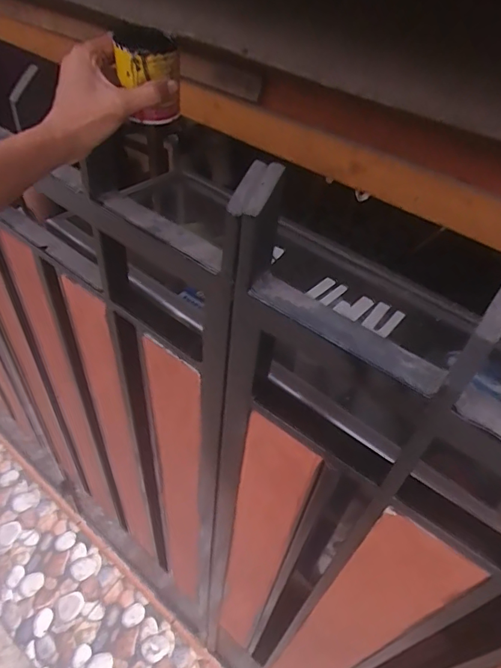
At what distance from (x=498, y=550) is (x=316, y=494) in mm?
193

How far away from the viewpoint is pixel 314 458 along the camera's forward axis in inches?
18.10

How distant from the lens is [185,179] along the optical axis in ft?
3.912

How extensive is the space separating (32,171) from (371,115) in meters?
0.332

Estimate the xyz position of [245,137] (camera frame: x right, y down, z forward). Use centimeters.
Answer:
(-0.7, -28.6, 65.2)

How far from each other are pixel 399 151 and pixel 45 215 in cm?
75.8

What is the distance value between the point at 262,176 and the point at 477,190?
26.1cm

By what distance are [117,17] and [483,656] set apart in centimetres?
86.5

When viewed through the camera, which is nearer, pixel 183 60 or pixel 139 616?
pixel 183 60

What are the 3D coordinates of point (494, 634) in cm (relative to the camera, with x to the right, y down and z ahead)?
(23.3, 28.7, 43.0)

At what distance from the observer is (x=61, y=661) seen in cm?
159.7

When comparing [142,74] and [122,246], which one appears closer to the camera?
[142,74]

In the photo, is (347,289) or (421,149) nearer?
(421,149)

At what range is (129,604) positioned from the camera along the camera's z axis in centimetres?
170.0

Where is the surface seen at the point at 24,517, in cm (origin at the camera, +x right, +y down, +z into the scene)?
(-96.0, 78.1, 191.1)

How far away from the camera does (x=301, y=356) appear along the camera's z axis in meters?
0.860

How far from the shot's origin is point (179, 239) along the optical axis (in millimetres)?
441

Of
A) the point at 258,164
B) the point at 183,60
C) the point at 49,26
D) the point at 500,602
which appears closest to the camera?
the point at 258,164

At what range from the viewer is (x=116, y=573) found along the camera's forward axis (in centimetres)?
175.5

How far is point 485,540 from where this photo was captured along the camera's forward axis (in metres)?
0.390

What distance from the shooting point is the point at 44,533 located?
1.865 metres

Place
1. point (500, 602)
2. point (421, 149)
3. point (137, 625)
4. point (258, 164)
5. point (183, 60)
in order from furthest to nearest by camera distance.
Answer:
1. point (137, 625)
2. point (183, 60)
3. point (421, 149)
4. point (500, 602)
5. point (258, 164)

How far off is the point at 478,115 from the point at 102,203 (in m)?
0.354
